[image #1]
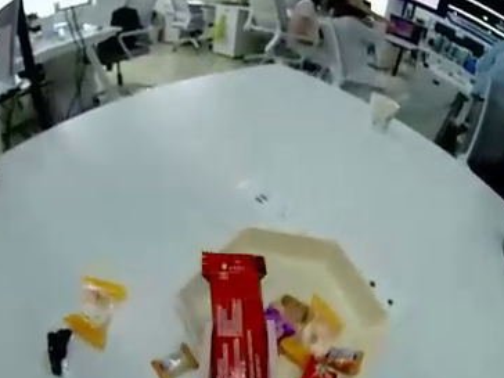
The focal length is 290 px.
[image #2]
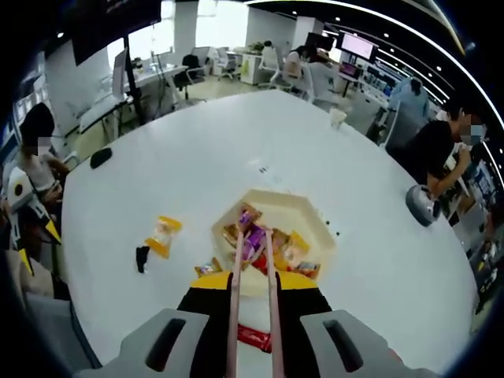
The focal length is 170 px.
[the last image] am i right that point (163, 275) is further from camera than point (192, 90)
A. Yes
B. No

B

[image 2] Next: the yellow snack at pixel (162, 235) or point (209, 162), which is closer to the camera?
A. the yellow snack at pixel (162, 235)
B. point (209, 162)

A

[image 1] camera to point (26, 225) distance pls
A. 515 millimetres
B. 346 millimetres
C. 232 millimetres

B

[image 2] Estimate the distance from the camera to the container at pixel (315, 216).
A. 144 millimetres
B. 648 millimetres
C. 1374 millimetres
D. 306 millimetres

D

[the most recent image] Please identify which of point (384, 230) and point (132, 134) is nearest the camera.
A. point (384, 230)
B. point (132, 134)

A

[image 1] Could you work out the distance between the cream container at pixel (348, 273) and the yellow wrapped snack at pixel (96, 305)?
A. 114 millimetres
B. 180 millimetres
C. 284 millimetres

C

